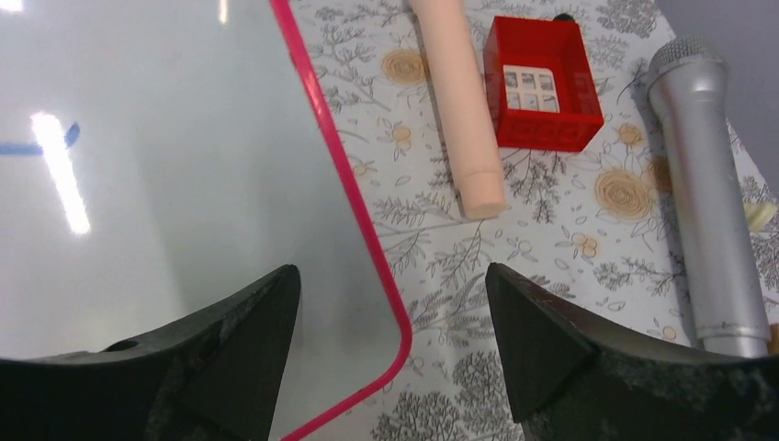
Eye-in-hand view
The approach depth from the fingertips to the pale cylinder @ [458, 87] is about 0.159 m.
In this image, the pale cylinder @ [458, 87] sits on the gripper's right.
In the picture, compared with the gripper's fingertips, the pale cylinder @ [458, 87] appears higher.
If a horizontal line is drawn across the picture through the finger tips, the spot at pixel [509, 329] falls below it.
